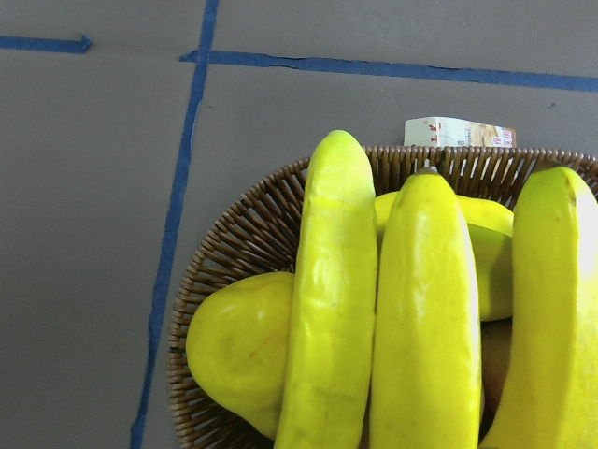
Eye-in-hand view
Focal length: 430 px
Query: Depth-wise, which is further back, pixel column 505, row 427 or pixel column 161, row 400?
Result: pixel column 161, row 400
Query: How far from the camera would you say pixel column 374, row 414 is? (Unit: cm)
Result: 16.3 cm
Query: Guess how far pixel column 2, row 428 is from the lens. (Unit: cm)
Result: 28.5 cm
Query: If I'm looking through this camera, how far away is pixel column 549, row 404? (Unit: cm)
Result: 16.9 cm
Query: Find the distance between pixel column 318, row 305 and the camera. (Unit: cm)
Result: 17.1 cm
